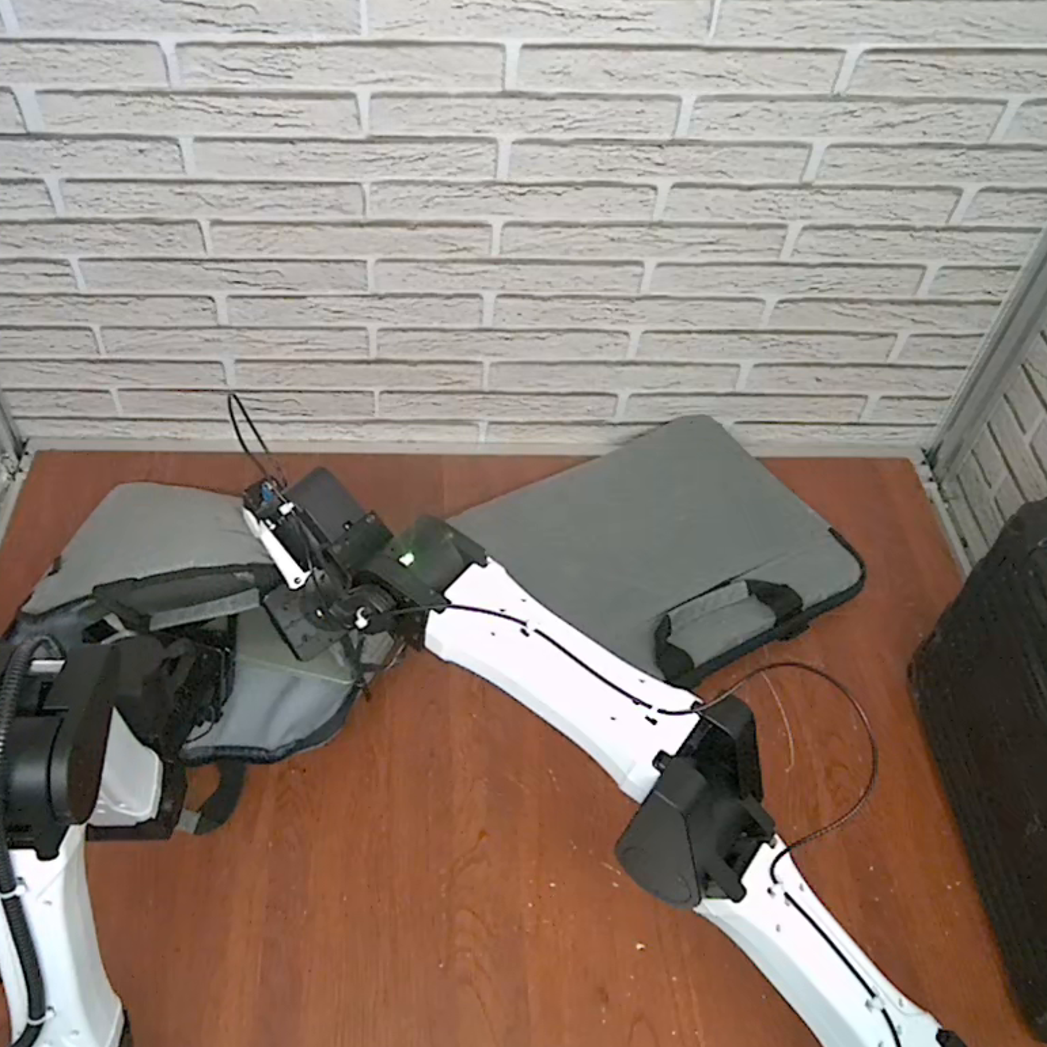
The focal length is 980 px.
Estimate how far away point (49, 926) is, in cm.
59.0
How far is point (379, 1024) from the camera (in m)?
0.816
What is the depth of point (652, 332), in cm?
114.9
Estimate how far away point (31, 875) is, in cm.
57.4
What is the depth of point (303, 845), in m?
0.913
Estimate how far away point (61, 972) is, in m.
0.605
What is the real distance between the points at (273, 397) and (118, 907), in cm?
61.9
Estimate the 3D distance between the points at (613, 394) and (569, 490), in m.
0.151
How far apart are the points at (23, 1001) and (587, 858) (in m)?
0.495
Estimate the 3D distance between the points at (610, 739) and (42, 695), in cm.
36.7
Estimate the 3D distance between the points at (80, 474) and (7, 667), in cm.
63.8
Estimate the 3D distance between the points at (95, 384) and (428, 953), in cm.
77.1
